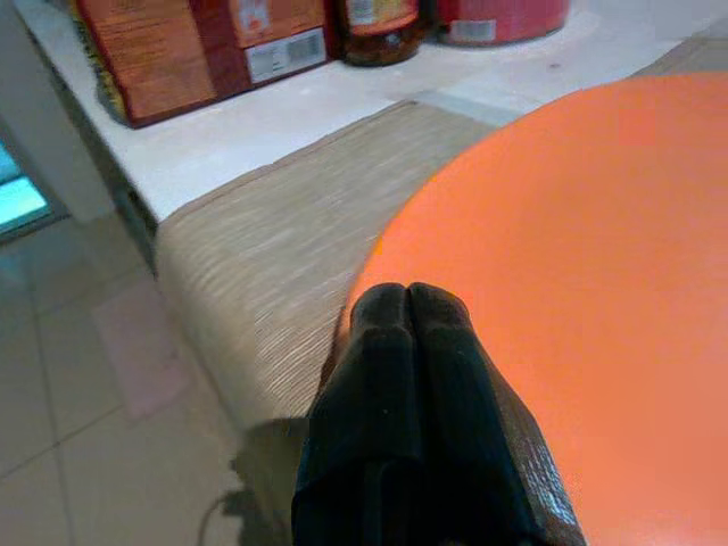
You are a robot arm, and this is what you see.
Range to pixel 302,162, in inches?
about 9.9 in
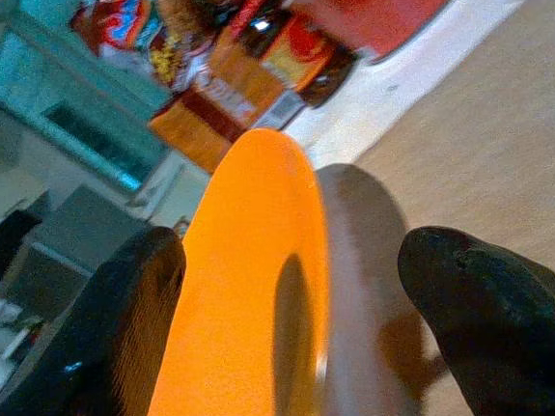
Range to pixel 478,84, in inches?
about 6.6 in
